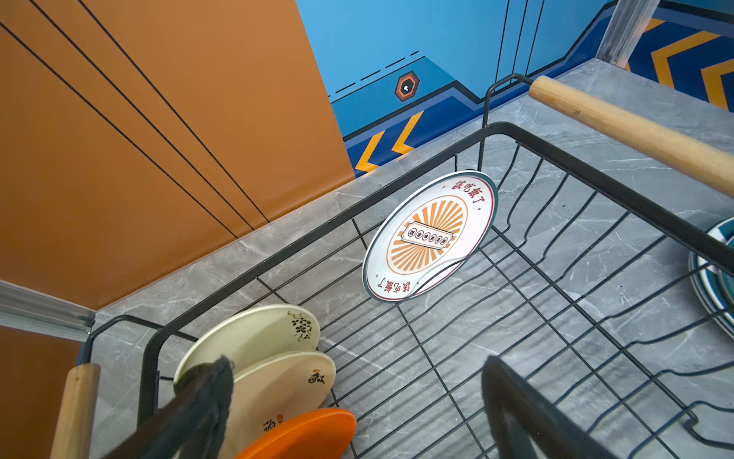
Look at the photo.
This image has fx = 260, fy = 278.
Prompt: If the gripper's shell got scuffed by the orange sunburst seen at x=429, y=234, which side, right or left in the camera's view, would the scuff least likely be on?
Response: left

Prompt: Annotating this image, I draw a line starting at the gripper and ending at the orange sunburst seen at x=429, y=234. Does it head right or left?
Response: right

